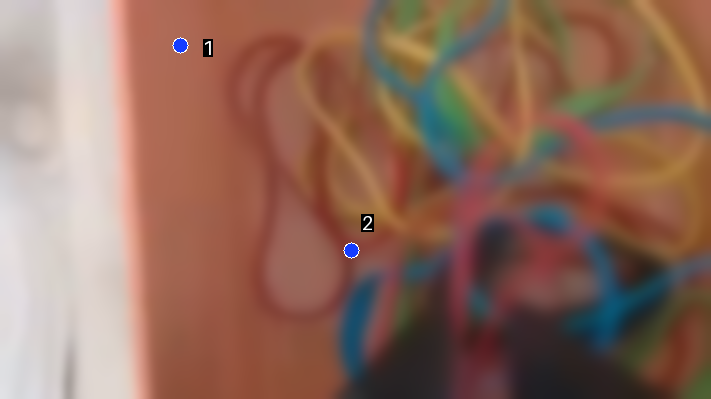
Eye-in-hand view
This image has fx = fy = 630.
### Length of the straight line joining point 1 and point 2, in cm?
6.6

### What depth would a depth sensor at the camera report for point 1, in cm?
15.9

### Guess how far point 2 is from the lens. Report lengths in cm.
17.0

